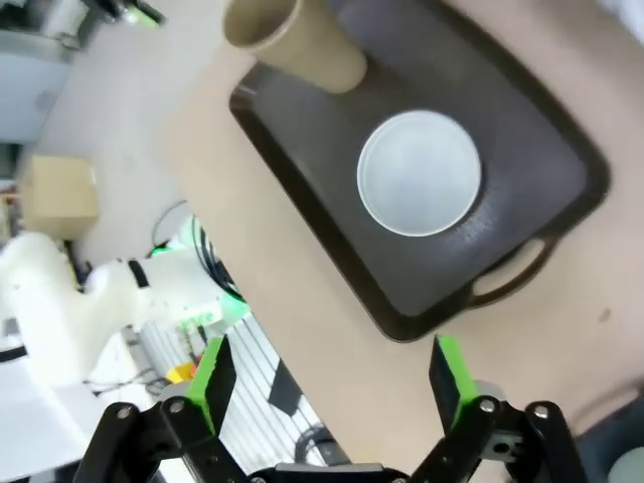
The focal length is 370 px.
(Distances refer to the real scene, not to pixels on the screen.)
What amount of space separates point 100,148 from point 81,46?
1.418m

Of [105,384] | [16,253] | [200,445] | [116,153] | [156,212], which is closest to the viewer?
[200,445]

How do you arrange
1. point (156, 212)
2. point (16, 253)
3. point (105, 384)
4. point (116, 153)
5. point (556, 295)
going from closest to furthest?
point (556, 295) < point (16, 253) < point (105, 384) < point (156, 212) < point (116, 153)

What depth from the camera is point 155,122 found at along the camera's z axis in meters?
1.899

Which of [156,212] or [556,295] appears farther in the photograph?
[156,212]

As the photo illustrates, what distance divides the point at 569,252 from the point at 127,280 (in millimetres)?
601

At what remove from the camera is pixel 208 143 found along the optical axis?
520 millimetres

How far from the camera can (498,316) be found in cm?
34.3

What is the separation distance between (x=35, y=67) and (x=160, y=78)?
188.1 centimetres

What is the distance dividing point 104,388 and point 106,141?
2.088 m

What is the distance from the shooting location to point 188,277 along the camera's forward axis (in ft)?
2.073

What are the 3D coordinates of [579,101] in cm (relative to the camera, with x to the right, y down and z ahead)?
(25.5, -15.0, 28.5)

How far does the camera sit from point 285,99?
445 mm

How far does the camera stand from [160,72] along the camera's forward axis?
1880mm

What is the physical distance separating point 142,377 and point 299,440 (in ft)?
1.463

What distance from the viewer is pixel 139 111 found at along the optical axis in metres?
1.987

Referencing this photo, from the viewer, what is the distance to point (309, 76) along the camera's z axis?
1.139 feet

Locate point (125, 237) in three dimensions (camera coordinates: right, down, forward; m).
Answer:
(-1.284, -0.072, 2.090)

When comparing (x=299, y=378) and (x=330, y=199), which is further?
(x=299, y=378)

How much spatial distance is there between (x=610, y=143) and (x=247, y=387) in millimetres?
725

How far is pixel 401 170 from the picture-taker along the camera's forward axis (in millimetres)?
343

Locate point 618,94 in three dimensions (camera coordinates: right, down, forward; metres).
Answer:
(0.298, -0.159, 0.262)

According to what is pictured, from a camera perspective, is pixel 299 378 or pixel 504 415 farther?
pixel 299 378
